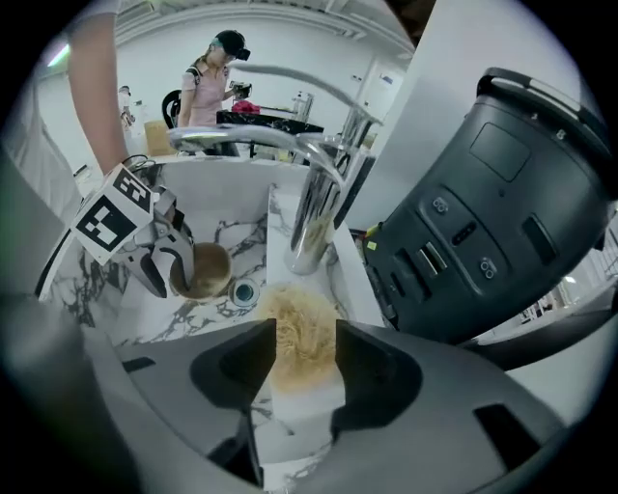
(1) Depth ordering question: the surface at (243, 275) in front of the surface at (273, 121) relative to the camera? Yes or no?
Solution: yes
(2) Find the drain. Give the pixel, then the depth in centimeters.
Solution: (242, 292), 26.9cm
